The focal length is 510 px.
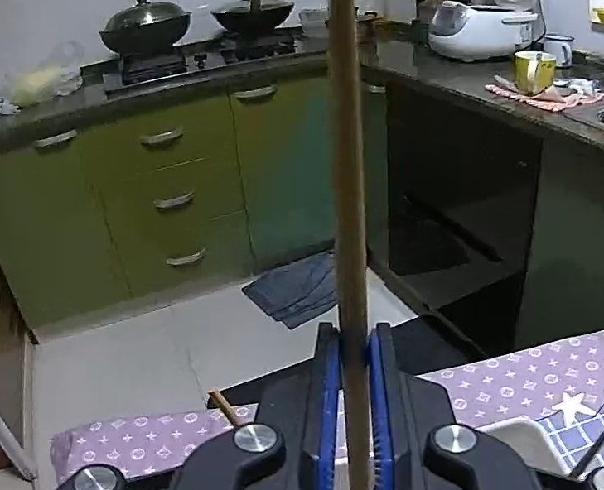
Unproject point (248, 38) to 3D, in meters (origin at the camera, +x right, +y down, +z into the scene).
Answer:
(-0.200, -0.732, 1.710)

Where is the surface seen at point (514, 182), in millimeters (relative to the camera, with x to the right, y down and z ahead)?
(466, -135, 1047)

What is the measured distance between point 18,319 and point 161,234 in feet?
2.050

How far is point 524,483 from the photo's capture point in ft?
0.220

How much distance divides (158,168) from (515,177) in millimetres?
1065

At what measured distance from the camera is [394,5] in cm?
197.4

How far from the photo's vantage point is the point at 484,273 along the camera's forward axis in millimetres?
1264

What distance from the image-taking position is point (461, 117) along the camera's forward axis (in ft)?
3.779

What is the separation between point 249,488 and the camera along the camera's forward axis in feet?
0.250

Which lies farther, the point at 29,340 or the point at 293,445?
the point at 29,340

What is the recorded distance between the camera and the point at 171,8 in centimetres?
154.5

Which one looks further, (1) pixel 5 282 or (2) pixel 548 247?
(1) pixel 5 282

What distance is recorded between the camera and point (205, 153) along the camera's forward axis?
1.606m

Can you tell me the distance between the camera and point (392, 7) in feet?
6.547

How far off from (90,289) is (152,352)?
312mm

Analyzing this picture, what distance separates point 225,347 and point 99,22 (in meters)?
1.301

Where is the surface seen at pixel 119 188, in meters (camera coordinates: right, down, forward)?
(-0.581, -0.173, 1.544)

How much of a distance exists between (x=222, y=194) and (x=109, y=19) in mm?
788

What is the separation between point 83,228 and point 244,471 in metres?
1.639

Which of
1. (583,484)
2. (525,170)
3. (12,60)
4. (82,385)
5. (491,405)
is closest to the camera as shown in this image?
(583,484)

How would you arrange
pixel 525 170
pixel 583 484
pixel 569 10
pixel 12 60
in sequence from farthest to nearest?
pixel 12 60, pixel 569 10, pixel 525 170, pixel 583 484

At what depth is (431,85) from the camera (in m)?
1.204
